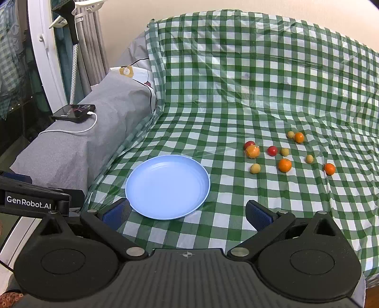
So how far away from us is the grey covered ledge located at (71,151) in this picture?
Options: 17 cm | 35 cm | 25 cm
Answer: 35 cm
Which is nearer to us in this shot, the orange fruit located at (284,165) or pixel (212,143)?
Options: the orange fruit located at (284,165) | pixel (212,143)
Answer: the orange fruit located at (284,165)
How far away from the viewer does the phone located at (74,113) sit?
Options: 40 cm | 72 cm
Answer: 40 cm
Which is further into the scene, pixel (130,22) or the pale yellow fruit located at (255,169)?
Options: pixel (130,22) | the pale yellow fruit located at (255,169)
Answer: pixel (130,22)
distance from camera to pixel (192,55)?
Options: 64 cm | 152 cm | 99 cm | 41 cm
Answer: 64 cm
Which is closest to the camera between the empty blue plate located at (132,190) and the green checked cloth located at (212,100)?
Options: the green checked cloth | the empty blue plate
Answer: the empty blue plate
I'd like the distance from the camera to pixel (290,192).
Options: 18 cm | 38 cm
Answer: 38 cm
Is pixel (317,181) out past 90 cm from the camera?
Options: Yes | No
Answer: No
